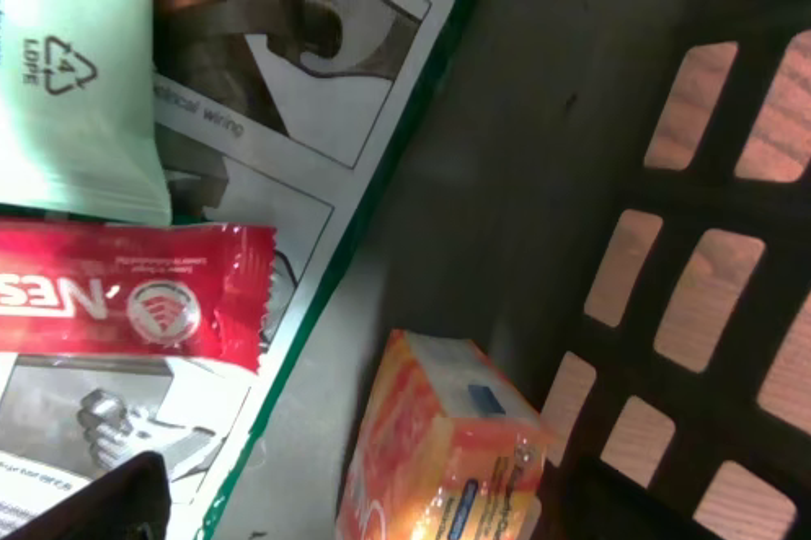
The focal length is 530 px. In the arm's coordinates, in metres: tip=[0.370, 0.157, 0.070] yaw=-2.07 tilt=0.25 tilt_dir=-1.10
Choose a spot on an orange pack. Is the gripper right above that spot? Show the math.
Orange pack: pixel (449, 455)
Going straight down, the gripper lands at: (329, 367)
Error right in the picture: about 0.019 m
Error up in the picture: about 0.000 m
Picture right, in the arm's axes = (cos(yaw), sin(yaw)) = (cos(-2.07), sin(-2.07)) = (-0.479, -0.878)
Picture up, in the arm's axes = (-sin(yaw), cos(yaw)) = (0.878, -0.479)
Move = error right * picture right + error up * picture up = 0.019 * (-0.479, -0.878) + 0.000 * (0.878, -0.479) = (-0.009, -0.017) m
New position = tip + move = (0.370, 0.157) + (-0.009, -0.017) = (0.361, 0.140) m
Distance to move = sqrt((-0.009)^2 + (-0.017)^2) = 0.019 m
Lined up (within 0.02 m)? 0.019 < 0.02, so yes
